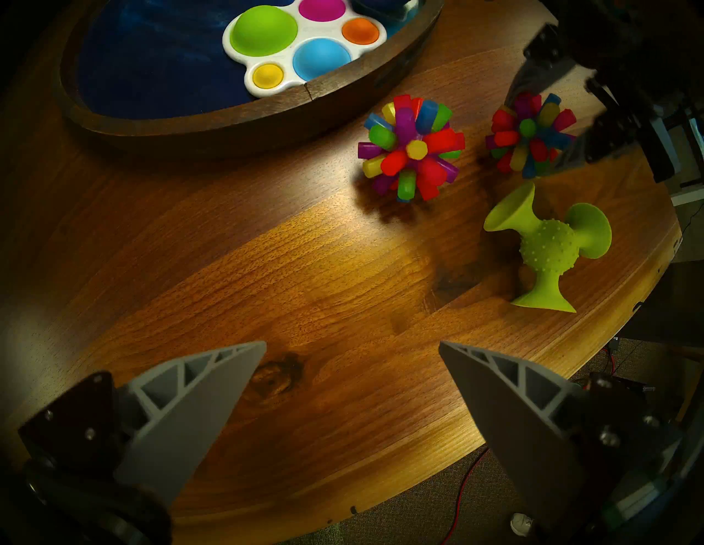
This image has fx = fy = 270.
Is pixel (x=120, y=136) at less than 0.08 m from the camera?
No

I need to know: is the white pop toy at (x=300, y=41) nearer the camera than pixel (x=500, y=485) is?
Yes

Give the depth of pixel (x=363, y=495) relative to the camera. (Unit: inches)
8.1

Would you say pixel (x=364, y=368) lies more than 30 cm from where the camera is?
No

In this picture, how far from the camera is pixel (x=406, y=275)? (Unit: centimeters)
21.9

